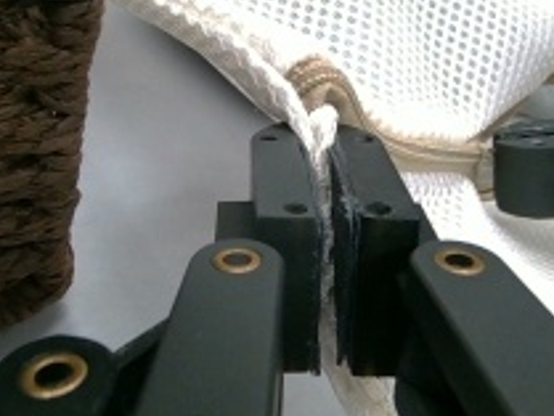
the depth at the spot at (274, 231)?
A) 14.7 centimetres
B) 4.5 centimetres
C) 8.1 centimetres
C
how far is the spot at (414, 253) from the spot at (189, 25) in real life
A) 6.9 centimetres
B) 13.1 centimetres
A
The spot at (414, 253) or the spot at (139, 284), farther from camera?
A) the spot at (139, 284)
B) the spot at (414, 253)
A
